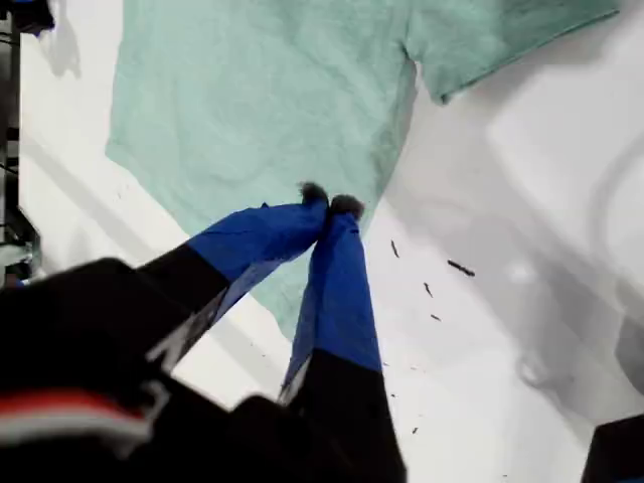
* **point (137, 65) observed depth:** 15 inches
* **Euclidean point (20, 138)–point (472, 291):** 21 inches
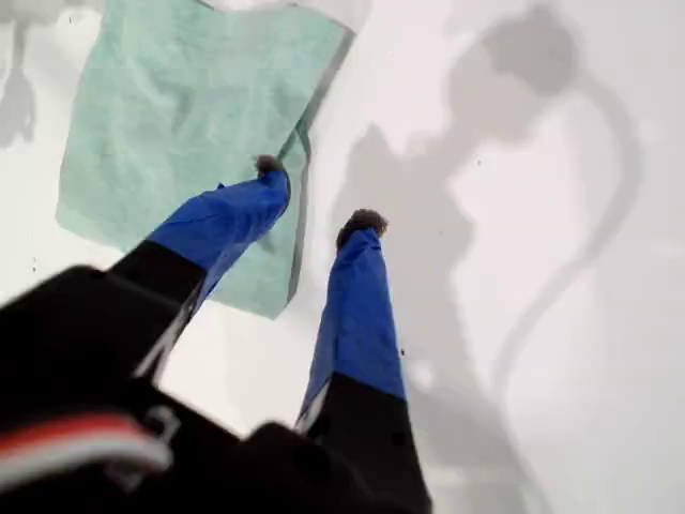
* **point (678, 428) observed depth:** 9 inches
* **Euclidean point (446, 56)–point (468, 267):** 4 inches
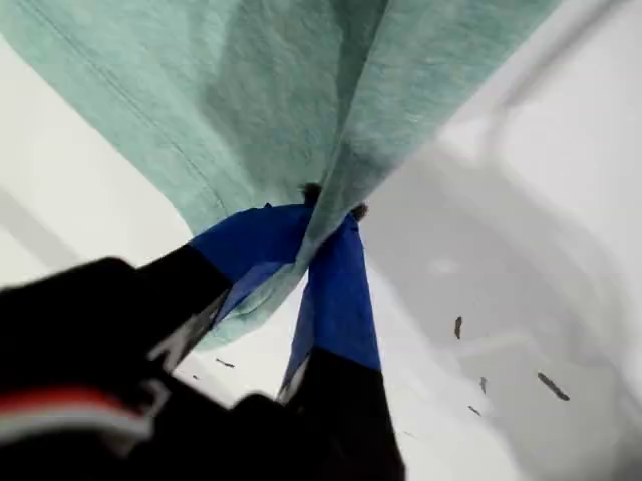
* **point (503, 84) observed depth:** 5 inches
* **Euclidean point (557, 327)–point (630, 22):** 4 inches
